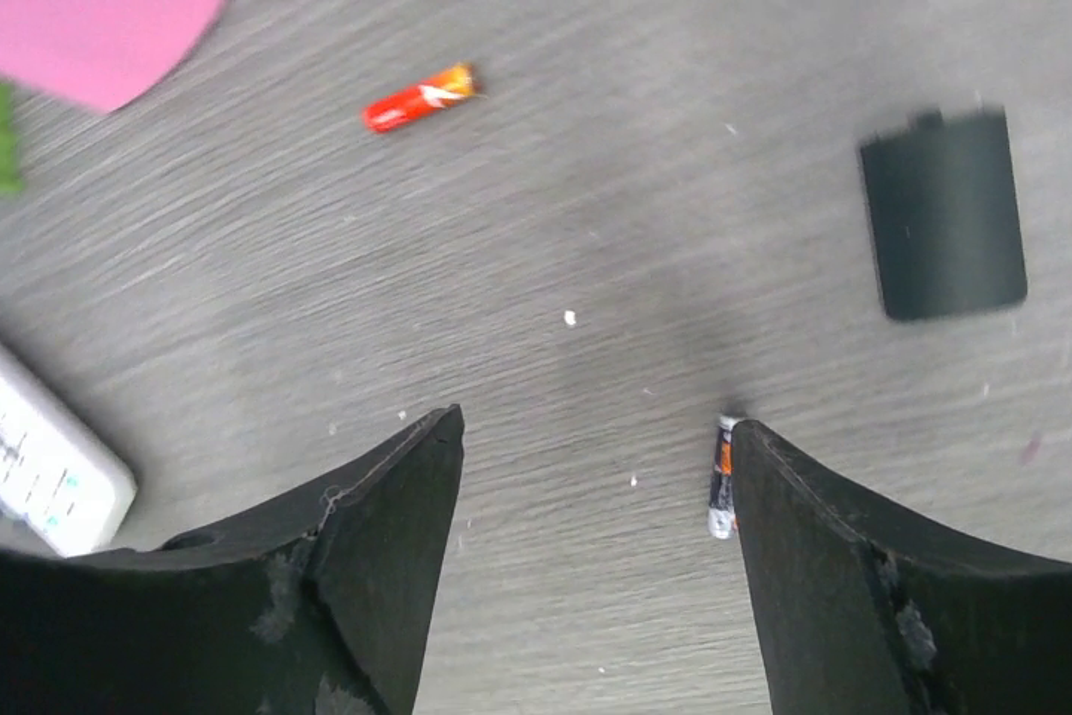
> Identify the one closer to the camera: the small dark battery at (938, 175) or the white remote at (48, 468). Answer in a sentence.
The nearer to the camera, of the small dark battery at (938, 175) and the white remote at (48, 468), is the small dark battery.
> Can you estimate how long the small dark battery at (938, 175) is? Answer in a sentence.
Taking its longest dimension, the small dark battery at (938, 175) measures about 2.3 in.
